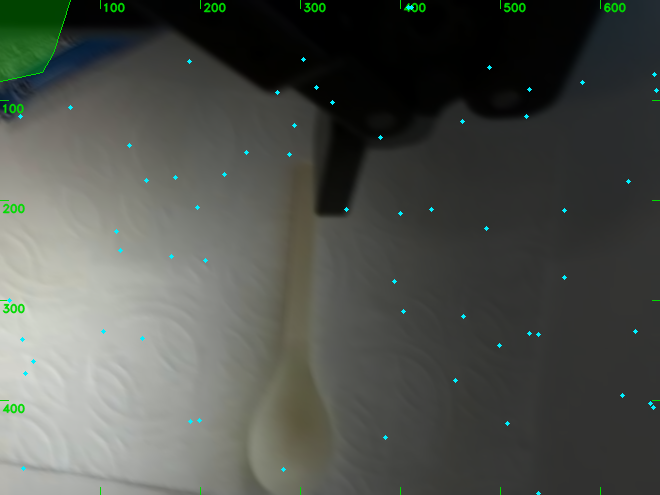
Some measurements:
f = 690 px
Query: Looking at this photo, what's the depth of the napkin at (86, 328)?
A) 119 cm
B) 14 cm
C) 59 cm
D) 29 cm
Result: D
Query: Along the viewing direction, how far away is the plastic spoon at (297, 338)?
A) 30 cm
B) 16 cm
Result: A
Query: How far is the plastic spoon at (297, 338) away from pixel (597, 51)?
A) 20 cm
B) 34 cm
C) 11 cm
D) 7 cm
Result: A
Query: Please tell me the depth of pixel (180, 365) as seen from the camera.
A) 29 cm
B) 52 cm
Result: A
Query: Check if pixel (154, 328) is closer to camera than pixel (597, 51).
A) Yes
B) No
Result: A
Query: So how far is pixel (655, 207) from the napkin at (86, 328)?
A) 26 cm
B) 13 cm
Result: A
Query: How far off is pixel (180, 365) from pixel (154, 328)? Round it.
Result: 2 cm
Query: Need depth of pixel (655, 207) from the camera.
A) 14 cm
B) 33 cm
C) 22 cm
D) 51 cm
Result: B
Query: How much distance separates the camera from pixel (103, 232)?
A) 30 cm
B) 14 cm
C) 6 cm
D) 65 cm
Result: A
